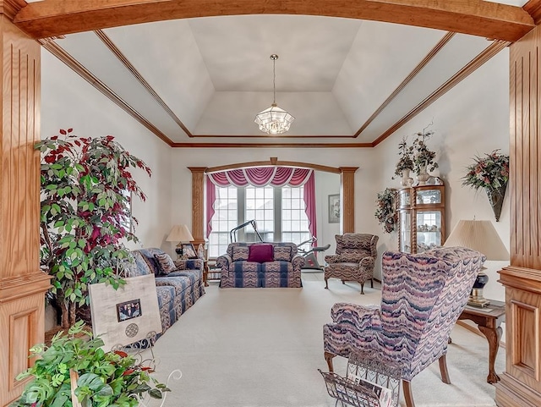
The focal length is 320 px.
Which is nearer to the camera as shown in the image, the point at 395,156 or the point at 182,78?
the point at 182,78

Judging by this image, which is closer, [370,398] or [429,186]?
[370,398]

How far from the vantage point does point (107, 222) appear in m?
2.35

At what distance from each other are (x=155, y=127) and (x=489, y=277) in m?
5.45

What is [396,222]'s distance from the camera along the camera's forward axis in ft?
19.1

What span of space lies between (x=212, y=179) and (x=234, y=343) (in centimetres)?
576

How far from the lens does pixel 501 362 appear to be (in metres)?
2.91

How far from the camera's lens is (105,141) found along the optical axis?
2.43 metres

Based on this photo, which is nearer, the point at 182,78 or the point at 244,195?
the point at 182,78

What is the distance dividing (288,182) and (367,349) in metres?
6.72

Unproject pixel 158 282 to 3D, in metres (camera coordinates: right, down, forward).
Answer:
(-1.48, 1.04, 4.19)

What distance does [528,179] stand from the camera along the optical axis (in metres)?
2.06

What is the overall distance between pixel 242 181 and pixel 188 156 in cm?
191

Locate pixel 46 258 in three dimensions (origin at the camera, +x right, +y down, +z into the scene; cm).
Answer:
(-171, 42, 242)

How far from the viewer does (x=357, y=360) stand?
7.01 feet

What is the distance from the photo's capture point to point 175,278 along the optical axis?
177 inches

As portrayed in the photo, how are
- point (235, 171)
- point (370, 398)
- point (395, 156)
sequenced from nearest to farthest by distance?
point (370, 398), point (395, 156), point (235, 171)

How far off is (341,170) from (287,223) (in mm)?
2633

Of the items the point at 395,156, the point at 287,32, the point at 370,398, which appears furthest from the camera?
the point at 395,156

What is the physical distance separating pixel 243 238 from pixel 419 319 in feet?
23.1

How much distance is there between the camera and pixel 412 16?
1987 mm

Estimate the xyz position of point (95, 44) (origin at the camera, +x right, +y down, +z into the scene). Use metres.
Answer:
(-1.66, -1.51, 3.03)

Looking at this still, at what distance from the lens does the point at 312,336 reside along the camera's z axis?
3.56m
